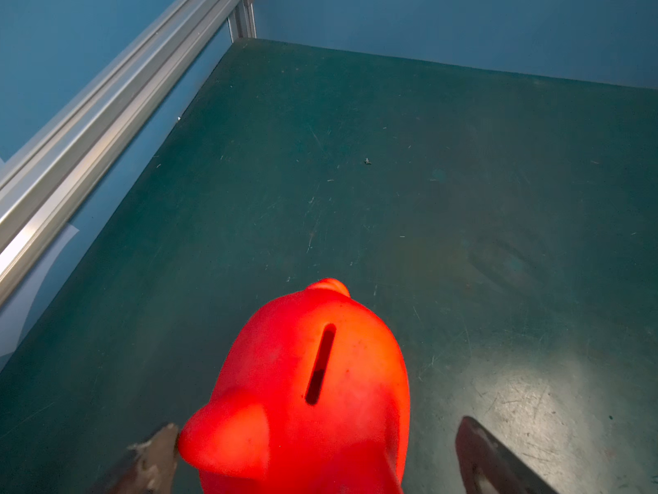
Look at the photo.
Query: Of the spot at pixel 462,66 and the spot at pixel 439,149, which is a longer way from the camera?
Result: The spot at pixel 462,66.
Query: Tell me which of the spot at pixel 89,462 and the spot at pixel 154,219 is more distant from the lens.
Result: The spot at pixel 154,219.
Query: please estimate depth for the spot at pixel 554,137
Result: 13.1 inches.
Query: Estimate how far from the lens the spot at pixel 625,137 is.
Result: 13.3 inches.
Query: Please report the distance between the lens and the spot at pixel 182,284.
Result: 8.8 inches.
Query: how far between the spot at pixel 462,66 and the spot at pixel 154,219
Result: 16.9 inches.
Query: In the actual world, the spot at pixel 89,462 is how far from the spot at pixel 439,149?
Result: 15.3 inches.
